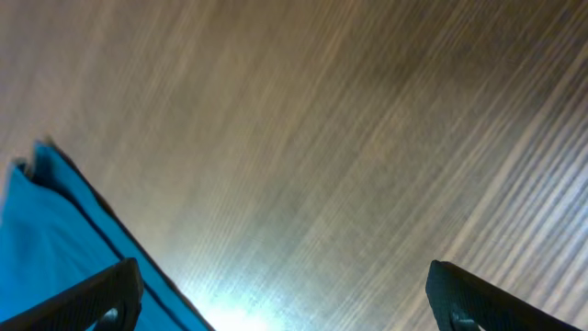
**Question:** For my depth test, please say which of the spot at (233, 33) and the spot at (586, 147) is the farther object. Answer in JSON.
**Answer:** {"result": "spot at (233, 33)"}

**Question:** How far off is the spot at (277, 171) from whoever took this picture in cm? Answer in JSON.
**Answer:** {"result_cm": 20.9}

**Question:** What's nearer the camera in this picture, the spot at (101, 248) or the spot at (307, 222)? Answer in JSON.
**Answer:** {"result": "spot at (307, 222)"}

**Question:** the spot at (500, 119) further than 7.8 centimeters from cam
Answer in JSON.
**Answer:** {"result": true}

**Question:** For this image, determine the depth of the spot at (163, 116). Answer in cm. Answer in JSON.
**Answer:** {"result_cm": 23.6}

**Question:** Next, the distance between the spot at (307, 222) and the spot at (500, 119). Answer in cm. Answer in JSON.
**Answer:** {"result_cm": 13.1}

